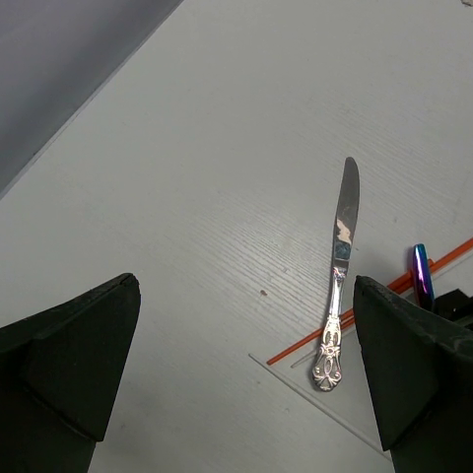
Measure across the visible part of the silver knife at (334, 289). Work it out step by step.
Real size ≈ 22.8 cm
Edge pixels: (325, 390), (348, 158)
Apparent size = √((348 − 325)² + (390 − 158)²) = 233 px
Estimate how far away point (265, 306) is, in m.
0.36
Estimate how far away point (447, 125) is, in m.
0.42
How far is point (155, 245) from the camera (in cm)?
36.2
